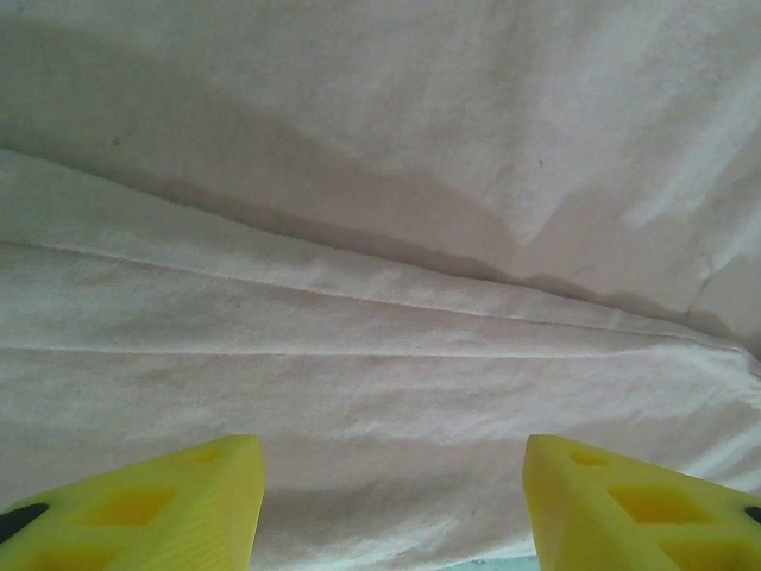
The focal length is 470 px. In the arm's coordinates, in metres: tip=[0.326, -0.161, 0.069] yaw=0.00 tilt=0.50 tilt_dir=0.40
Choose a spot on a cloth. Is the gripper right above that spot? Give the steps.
Cloth: pixel (168, 326)
Where the gripper would land: (310, 360)
Error right in the picture ≈ -0.038 m
Error up in the picture ≈ 0.017 m
Picture right, in the arm's axes = (cos(yaw), sin(yaw)) = (cos(0.00), sin(0.00)) = (1.000, 0.000)
Picture up, in the arm's axes = (-sin(yaw), cos(yaw)) = (0.000, 1.000)
Move = error right * picture right + error up * picture up = -0.038 * (1.000, 0.000) + 0.017 * (0.000, 1.000) = (-0.038, 0.017) m
New position = tip + move = (0.326, -0.161) + (-0.038, 0.017) = (0.288, -0.144) m
Distance to move = sqrt((-0.038)^2 + 0.017^2) = 0.042 m
Lined up (within 0.02 m)? 0.042 >= 0.02, so no
